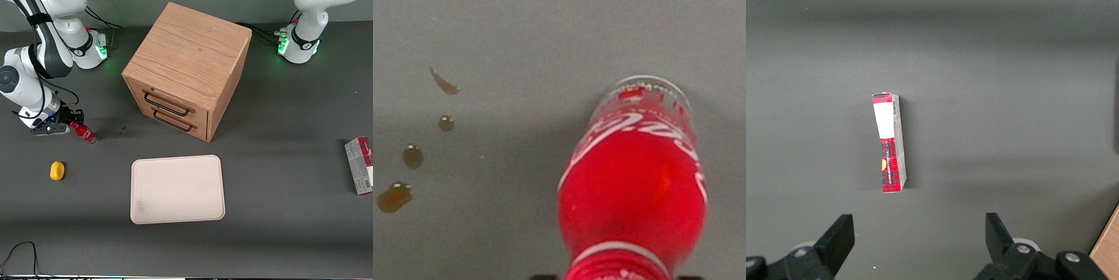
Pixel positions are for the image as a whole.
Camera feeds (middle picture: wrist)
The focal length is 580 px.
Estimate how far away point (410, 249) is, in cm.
32.4
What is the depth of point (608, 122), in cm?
21.0
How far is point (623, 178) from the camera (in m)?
0.173
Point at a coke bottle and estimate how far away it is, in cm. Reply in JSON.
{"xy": [632, 199], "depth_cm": 16.7}
